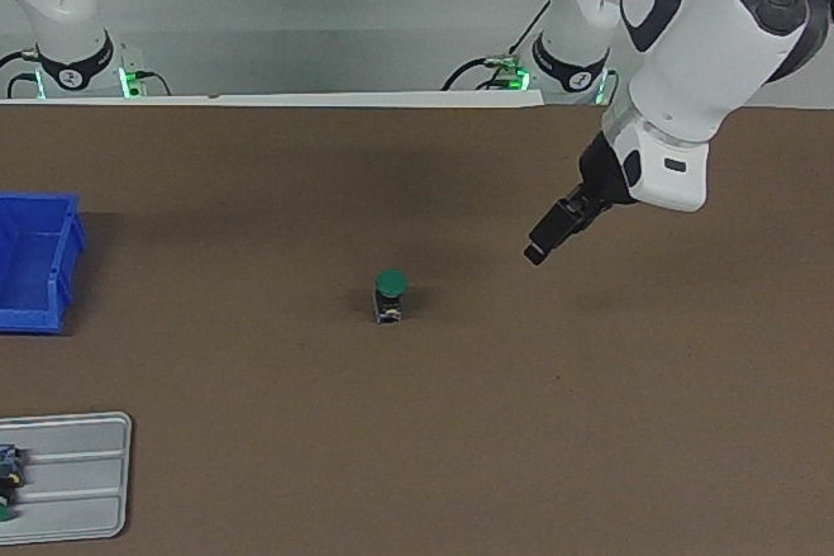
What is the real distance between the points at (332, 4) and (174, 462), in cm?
127.0
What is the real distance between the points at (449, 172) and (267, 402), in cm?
45.6
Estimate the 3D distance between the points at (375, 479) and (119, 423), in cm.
30.8
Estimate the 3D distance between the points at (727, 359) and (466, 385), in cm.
33.9
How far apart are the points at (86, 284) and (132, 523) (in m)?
0.332
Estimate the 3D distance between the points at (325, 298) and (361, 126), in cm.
32.6
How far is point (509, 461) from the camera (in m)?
0.910
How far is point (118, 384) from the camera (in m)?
0.956
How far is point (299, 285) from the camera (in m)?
1.044
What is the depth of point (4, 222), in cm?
104.1
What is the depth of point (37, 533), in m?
0.848
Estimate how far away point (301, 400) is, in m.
0.949
